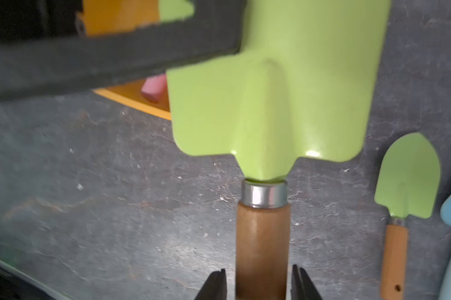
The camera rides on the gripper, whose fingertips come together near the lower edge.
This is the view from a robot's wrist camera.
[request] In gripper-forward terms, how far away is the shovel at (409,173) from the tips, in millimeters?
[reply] To be level with the shovel at (409,173), the gripper must still advance 168mm.
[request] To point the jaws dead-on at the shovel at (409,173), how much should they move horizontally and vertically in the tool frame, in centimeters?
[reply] Aligning the claw with the shovel at (409,173) in the gripper's own frame takes 19.5cm to the right and 2.6cm down.
